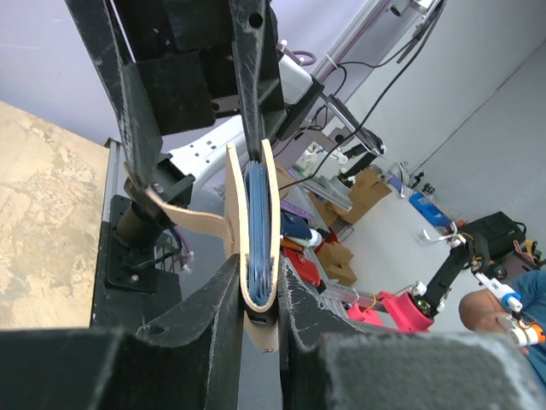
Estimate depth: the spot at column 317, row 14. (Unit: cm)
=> approx. 69.0 centimeters
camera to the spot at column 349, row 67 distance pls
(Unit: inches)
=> approx. 29.8 inches
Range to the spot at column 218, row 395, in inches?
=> approx. 2.8 inches
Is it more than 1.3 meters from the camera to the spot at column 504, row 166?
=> yes
